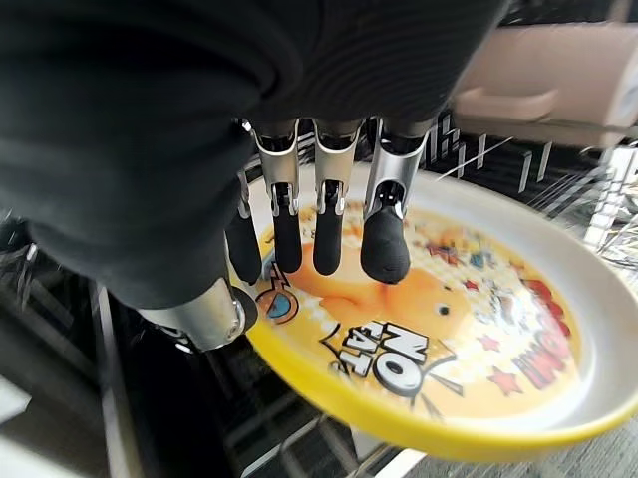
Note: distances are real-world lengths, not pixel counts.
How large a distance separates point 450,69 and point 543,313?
0.169 m

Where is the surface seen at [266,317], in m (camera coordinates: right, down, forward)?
(-0.018, 0.028, 0.148)

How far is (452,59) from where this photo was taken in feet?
0.221

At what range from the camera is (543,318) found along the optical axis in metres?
0.178

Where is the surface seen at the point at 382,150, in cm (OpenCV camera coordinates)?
(2.9, -3.9, 11.5)

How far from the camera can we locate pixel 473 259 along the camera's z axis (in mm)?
212

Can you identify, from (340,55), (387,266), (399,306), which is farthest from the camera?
(399,306)

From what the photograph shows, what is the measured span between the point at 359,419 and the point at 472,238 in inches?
6.63

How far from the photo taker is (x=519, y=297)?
0.190m

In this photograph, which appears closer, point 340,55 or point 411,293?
point 340,55

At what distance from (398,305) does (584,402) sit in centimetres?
8.8

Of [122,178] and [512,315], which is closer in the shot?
[122,178]

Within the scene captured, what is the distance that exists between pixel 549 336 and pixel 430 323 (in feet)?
0.216

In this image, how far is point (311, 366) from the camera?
0.383ft

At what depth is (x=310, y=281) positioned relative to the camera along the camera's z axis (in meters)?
0.172

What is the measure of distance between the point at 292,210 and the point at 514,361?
0.131 metres

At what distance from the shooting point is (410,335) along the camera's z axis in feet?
0.515

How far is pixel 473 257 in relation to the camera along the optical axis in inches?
8.38

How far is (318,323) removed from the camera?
0.152 m

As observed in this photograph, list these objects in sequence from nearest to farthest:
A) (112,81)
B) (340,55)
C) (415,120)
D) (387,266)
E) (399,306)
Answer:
(112,81) → (340,55) → (415,120) → (387,266) → (399,306)

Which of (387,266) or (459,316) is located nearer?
(387,266)

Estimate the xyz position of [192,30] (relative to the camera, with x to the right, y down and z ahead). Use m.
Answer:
(-0.015, -0.030, 0.041)

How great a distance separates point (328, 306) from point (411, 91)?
11.0 cm
